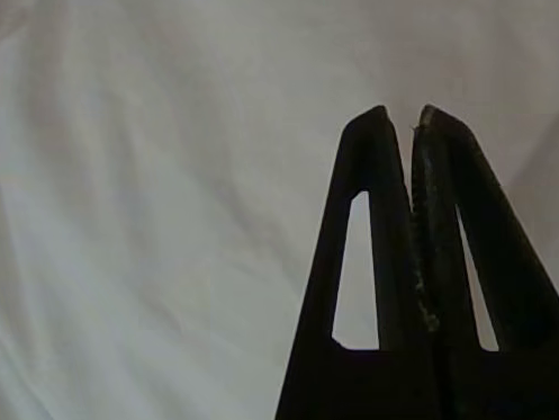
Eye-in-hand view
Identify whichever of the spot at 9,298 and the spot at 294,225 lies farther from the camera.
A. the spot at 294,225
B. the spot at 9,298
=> B. the spot at 9,298
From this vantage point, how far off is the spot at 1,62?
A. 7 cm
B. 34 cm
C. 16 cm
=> B. 34 cm
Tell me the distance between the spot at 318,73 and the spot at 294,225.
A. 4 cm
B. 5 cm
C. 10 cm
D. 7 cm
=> B. 5 cm
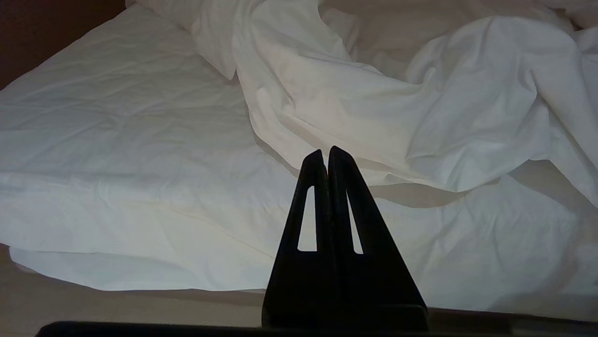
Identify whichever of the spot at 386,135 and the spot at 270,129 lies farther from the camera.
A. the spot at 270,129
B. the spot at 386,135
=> A. the spot at 270,129
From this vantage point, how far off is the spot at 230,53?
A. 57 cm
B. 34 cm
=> A. 57 cm
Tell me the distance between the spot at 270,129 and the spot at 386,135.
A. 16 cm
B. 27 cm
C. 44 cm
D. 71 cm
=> A. 16 cm
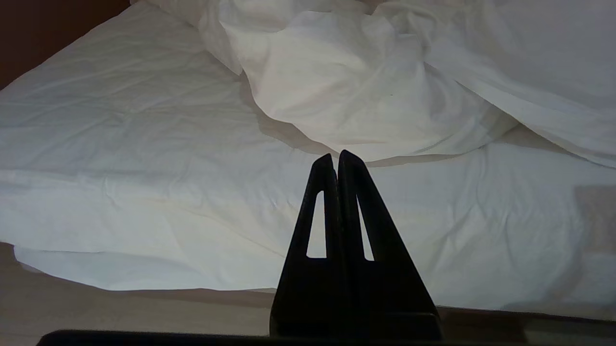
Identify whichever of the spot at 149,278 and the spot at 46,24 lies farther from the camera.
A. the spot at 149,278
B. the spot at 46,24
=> B. the spot at 46,24
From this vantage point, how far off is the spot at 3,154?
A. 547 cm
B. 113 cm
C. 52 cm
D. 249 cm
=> C. 52 cm
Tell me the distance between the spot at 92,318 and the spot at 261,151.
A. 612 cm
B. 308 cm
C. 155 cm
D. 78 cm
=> D. 78 cm
